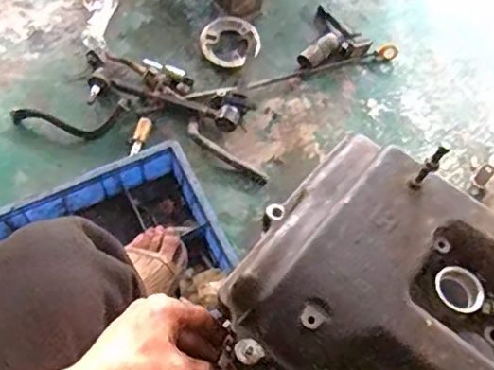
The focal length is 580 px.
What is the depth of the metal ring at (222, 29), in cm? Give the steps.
Edge pixels: (199, 42), (261, 42)
True size ≈ 12.3 cm
Size in the image = 261 - 199 = 62 px
Depth = focal length × true size / size in the image = 580 × 12.3 / 62 = 115.1 cm
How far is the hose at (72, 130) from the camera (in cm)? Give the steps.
Edge pixels: (11, 120), (128, 109)
True size ≈ 21.8 cm
Size in the image = √((128 - 11)² + (120 - 109)²) = 118 px
Depth = focal length × true size / size in the image = 580 × 21.8 / 118 = 107.2 cm
